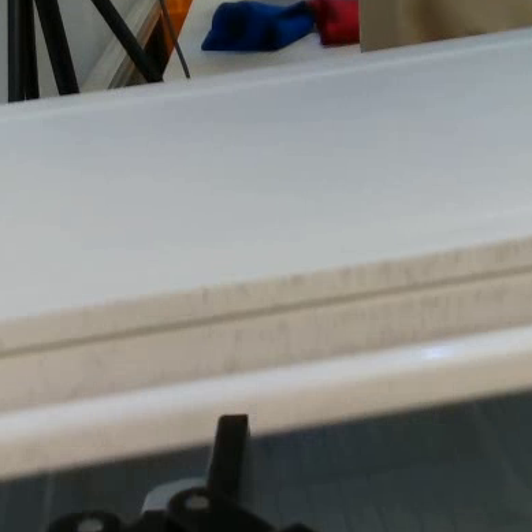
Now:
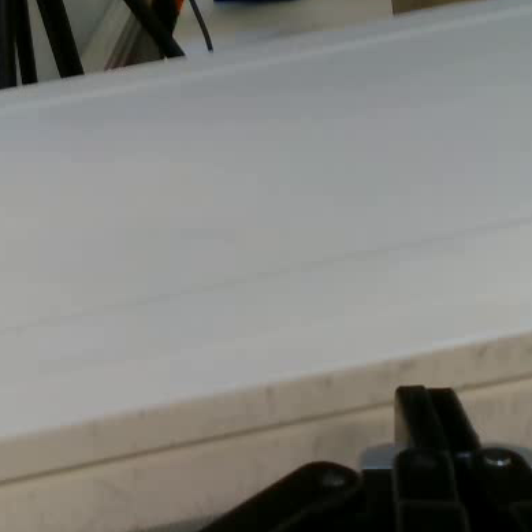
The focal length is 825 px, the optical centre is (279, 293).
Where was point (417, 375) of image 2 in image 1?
[303, 289]
